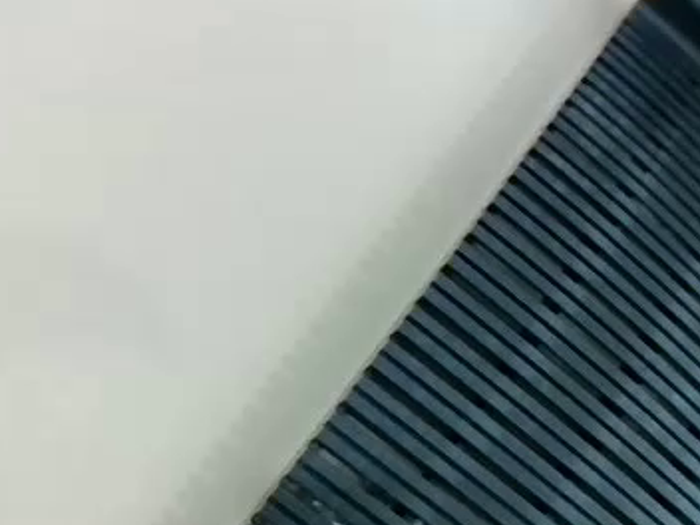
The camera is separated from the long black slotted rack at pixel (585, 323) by 0.263 metres.
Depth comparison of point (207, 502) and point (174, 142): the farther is point (174, 142).
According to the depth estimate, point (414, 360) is 0.244 metres from the camera.
